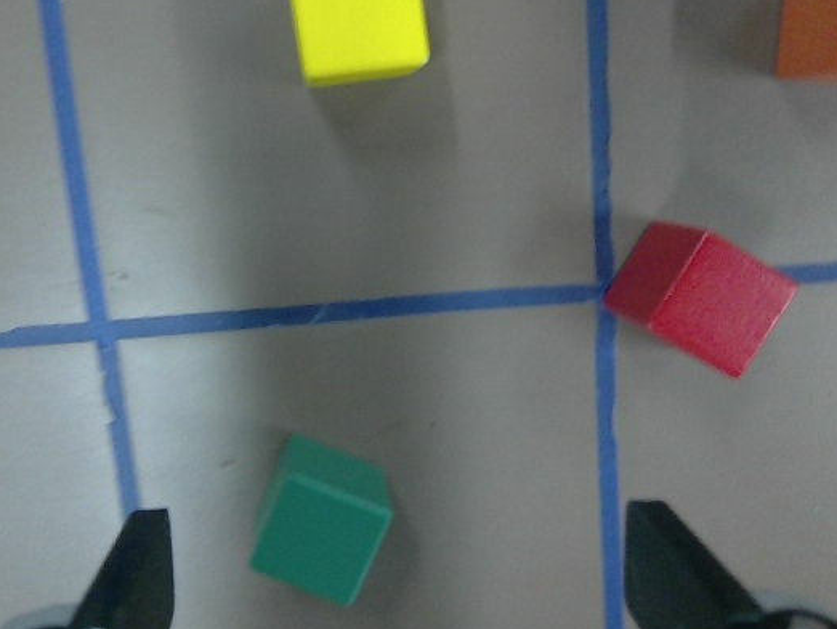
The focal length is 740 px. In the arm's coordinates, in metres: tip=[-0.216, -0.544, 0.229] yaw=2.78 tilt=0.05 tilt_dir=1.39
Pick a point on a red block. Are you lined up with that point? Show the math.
Red block: pixel (691, 288)
Spot straight below the gripper: (356, 305)
Error right in the image ≈ 0.143 m
Error up in the image ≈ 0.017 m
Image right, in the arm's axes = (cos(yaw), sin(yaw)) = (cos(2.78), sin(2.78)) = (-0.935, 0.354)
Image up, in the arm's axes = (-sin(yaw), cos(yaw)) = (-0.354, -0.935)
Move = error right * image right + error up * image up = 0.143 * (-0.935, 0.354) + 0.017 * (-0.354, -0.935) = (-0.140, 0.035) m
Target = tip + move = (-0.216, -0.544) + (-0.140, 0.035) = (-0.356, -0.509) m
Distance to move = sqrt((-0.140)^2 + 0.035^2) = 0.144 m
Lined up (within 0.02 m)? 0.144 >= 0.02, so no
